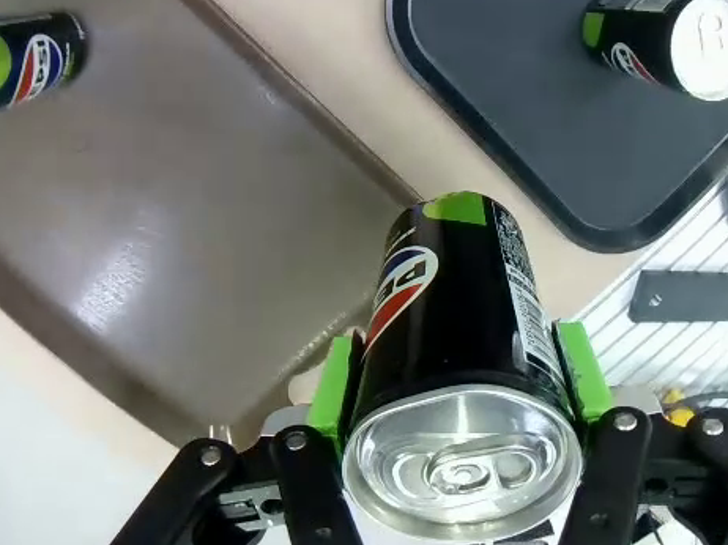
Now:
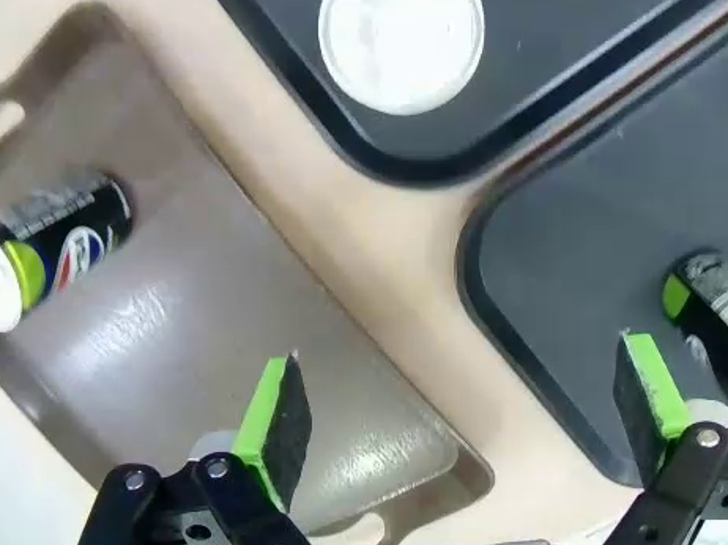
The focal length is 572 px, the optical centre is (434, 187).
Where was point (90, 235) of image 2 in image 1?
[50, 42]
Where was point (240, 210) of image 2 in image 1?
[185, 11]
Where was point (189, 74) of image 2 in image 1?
out of view
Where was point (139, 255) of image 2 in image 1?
[95, 82]
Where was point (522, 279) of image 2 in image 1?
[450, 31]
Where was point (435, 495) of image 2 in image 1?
hidden
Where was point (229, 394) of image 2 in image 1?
[192, 210]
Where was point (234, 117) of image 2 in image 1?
out of view
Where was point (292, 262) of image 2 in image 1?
[237, 50]
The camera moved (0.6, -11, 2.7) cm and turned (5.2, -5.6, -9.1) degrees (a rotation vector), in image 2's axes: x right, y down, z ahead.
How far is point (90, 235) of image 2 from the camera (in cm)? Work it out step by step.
Match in image 1: (50, 42)
Lens distortion: too large to triangulate
Depth ≈ 25.8 cm
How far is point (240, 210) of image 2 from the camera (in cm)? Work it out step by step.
Match in image 1: (185, 11)
Lens distortion: too large to triangulate
Depth ≈ 30.8 cm
